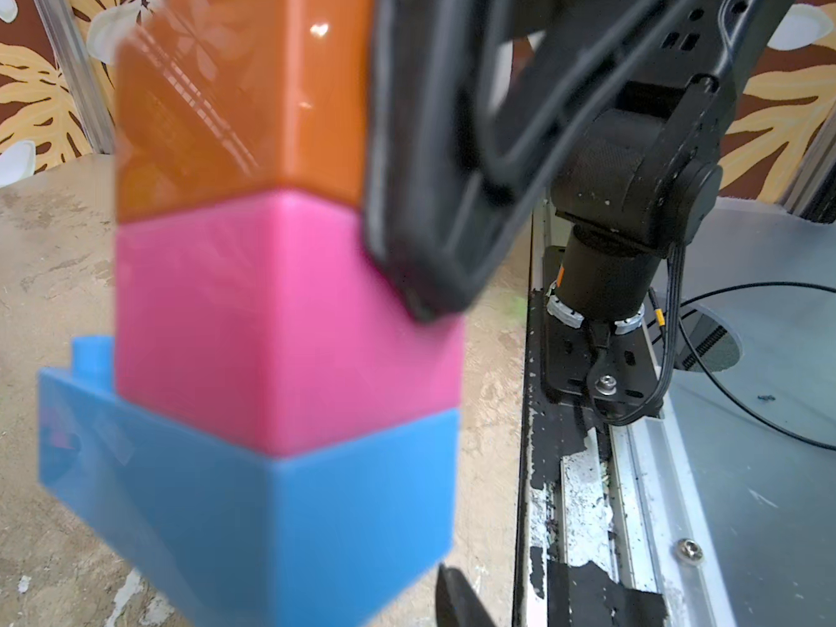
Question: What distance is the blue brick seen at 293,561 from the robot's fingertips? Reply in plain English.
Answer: Measured at the fingertips, my distance to the blue brick seen at 293,561 is 6.8 centimeters.

